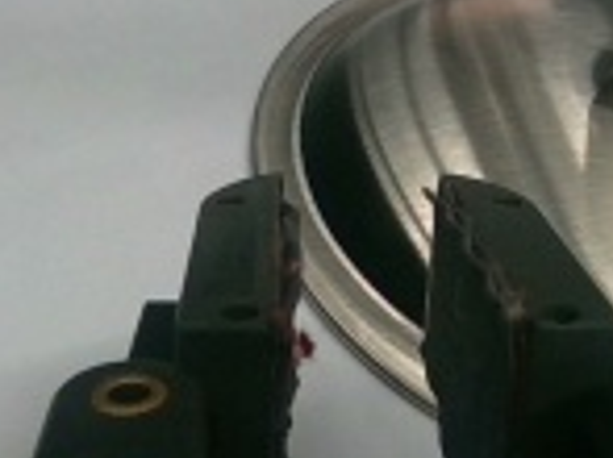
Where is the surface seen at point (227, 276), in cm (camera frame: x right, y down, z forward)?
(-0.7, 0.4, 8.0)

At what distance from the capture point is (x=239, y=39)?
0.193 m

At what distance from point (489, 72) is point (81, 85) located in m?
0.082

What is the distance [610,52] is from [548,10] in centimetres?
1.8

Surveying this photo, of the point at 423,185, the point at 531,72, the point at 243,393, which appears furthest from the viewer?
the point at 531,72

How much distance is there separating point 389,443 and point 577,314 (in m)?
0.060

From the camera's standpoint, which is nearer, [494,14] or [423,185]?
[423,185]

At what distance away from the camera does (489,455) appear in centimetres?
8.1

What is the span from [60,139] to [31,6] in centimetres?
4.5

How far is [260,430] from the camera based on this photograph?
0.075 meters

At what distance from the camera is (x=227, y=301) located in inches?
2.98

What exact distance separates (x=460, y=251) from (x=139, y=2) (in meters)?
0.132

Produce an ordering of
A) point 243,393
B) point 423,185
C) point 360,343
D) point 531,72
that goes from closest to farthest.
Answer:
point 243,393 → point 360,343 → point 423,185 → point 531,72

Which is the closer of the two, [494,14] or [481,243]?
[481,243]

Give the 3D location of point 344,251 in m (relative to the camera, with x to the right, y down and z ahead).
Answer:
(0.006, 0.004, 0.150)

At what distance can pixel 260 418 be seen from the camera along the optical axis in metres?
0.074

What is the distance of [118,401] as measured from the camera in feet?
0.234

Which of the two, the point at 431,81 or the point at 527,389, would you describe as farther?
the point at 431,81

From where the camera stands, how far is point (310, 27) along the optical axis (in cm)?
19.4

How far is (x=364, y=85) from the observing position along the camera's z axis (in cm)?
17.9

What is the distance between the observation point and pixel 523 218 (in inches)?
3.66

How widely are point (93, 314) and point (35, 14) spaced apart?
3.27 inches

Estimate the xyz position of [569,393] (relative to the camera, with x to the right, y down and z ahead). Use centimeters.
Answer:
(2.2, 1.4, 7.5)
